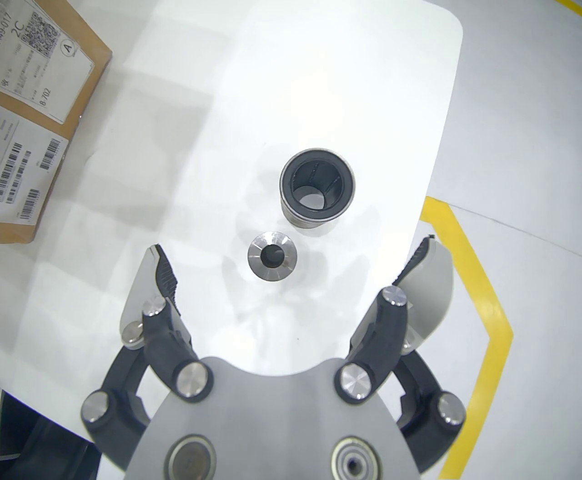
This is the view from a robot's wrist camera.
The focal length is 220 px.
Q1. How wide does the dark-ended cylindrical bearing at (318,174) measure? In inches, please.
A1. 2.0 inches

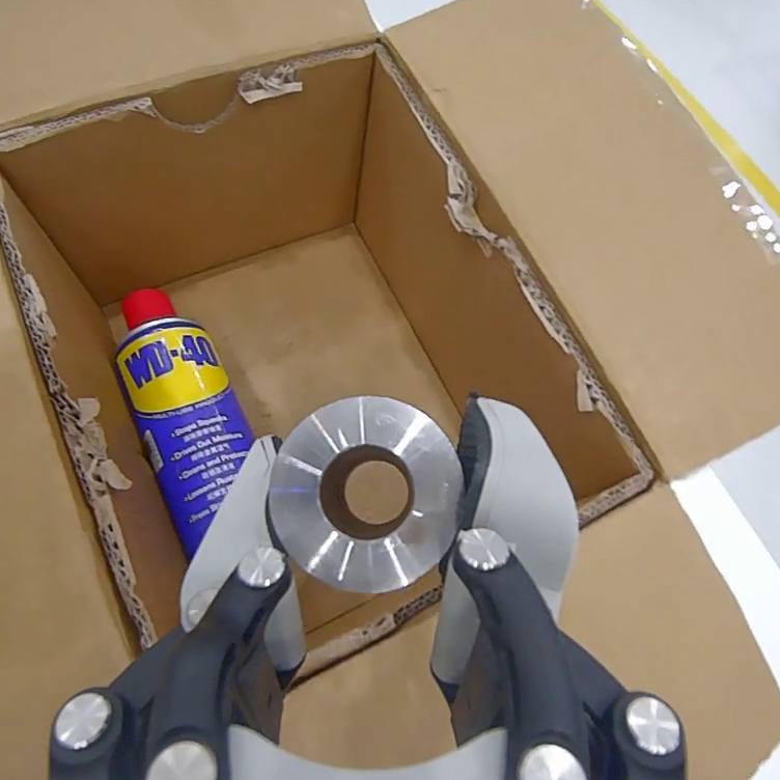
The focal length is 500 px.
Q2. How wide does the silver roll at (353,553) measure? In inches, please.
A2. 1.6 inches

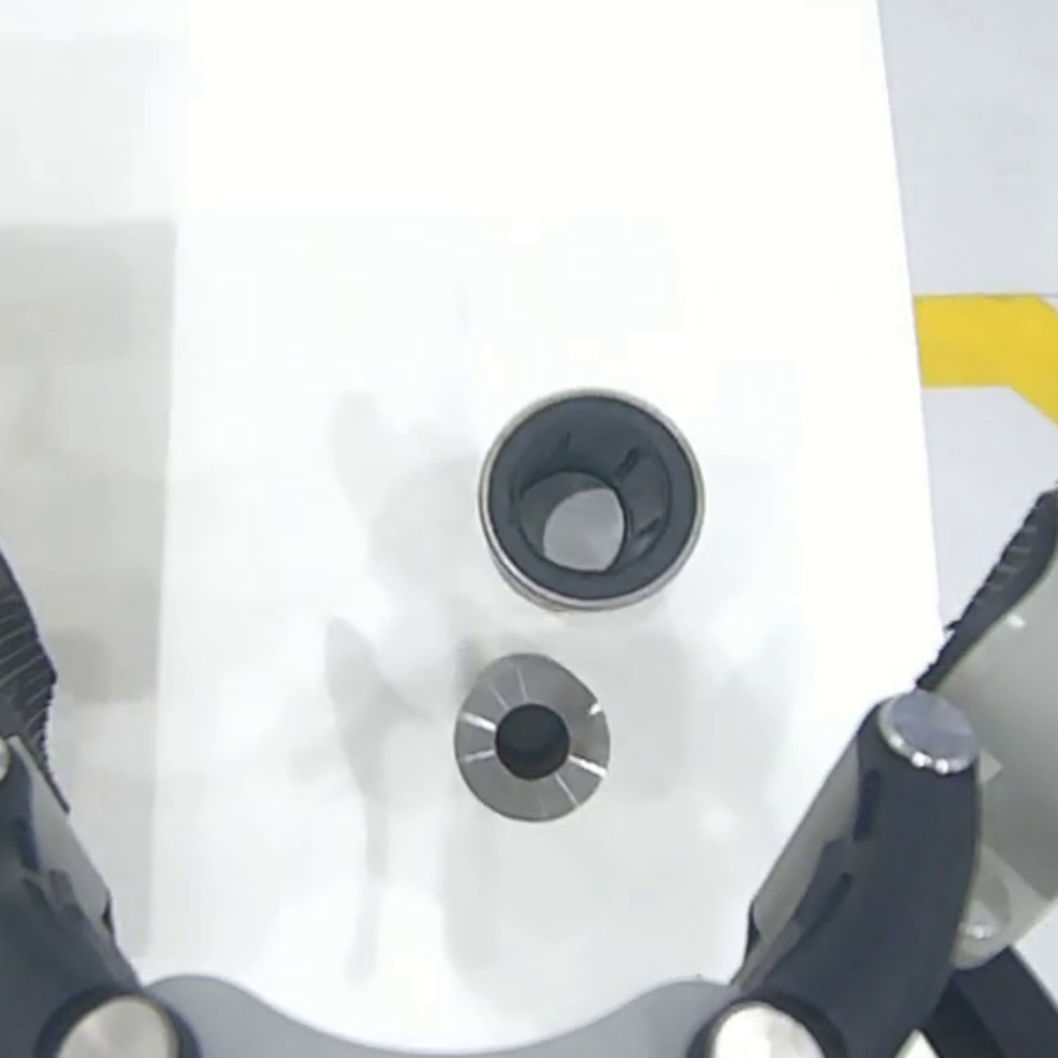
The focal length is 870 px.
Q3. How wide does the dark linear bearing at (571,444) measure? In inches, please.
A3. 2.0 inches

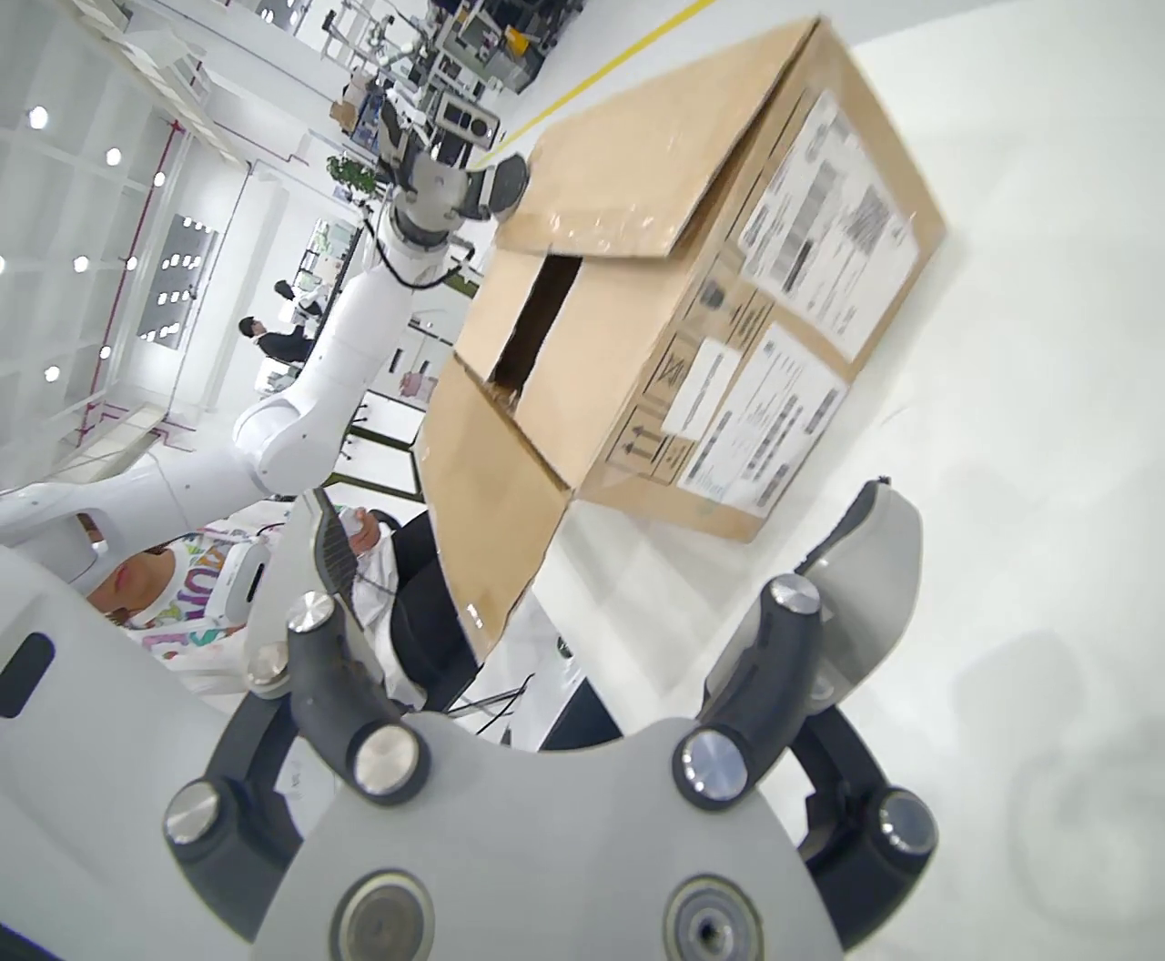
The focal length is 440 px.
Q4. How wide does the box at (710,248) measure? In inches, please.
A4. 17.3 inches

